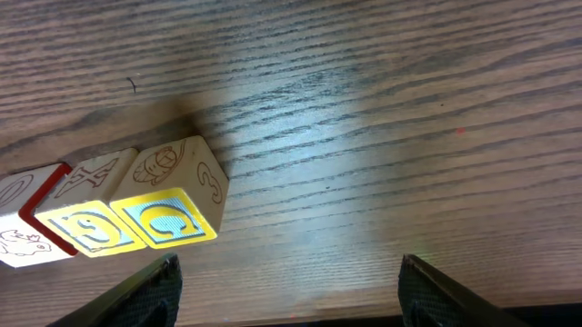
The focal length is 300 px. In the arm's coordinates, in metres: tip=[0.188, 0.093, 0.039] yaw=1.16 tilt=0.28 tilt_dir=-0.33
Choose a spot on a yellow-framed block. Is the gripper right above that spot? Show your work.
Yellow-framed block: at (160, 213)
Spot straight below the gripper: (286, 168)
Error right in the picture ≈ -0.046 m
Error up in the picture ≈ 0.006 m, ignoring height (the point only appears below the landing spot because of the viewpoint)
Picture right, in the arm's axes = (cos(yaw), sin(yaw)) = (cos(1.16), sin(1.16)) = (0.399, 0.917)
Picture up, in the arm's axes = (-sin(yaw), cos(yaw)) = (-0.917, 0.399)
Move = error right * picture right + error up * picture up = -0.046 * (0.399, 0.917) + 0.006 * (-0.917, 0.399) = (-0.024, -0.040) m
Target = tip + move = (0.188, 0.093) + (-0.024, -0.040) = (0.164, 0.053) m
Distance to move = sqrt((-0.024)^2 + (-0.040)^2) = 0.047 m
Lined up (within 0.02 m)? 0.047 >= 0.02, so no
